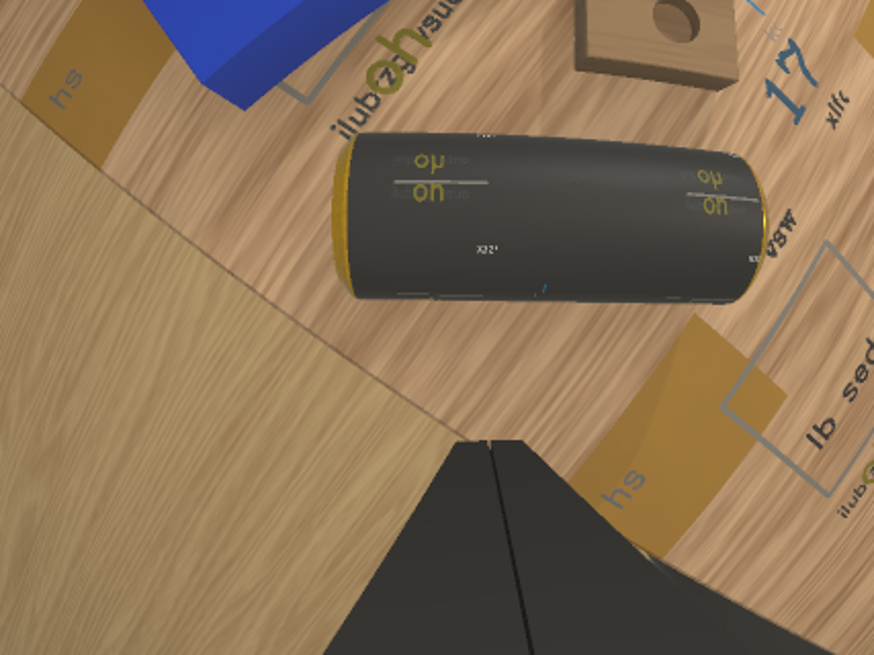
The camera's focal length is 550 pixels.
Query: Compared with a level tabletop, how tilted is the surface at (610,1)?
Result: 0 degrees
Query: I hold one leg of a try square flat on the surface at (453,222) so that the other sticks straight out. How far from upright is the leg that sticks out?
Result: 5 degrees
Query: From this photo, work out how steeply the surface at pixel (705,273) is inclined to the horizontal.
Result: 35 degrees
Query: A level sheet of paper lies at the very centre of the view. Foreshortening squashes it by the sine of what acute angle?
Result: 81 degrees
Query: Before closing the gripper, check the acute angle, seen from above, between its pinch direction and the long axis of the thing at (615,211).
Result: 1 degree
